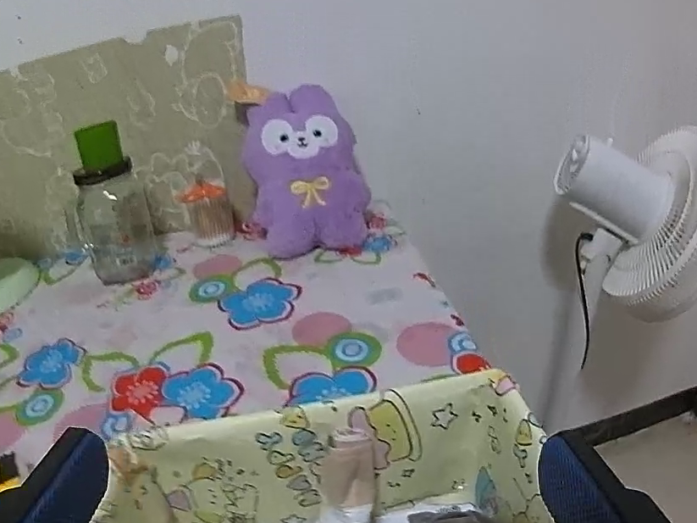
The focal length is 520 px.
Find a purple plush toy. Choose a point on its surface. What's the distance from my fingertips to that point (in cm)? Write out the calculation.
Where the fingertips would meet: at (326, 429), depth ≈ 12.9 cm
Purple plush toy: at (300, 141), depth ≈ 59.0 cm
Forward = object depth − fingertip depth = 59.0 − 12.9 = 46.1 cm
Right of the fingertips ≈ -2.6 cm
Down from the fingertips ≈ -20.3 cm
Total distance = √(forward² + right² + down²) = √(46.1² + (-2.6)² + (-20.3)²) = 50.4 cm
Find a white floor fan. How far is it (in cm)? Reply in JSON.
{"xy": [666, 211], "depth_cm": 57.4}
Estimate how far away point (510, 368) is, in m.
0.932
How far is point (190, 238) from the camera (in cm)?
68.1
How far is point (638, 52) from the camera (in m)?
0.670
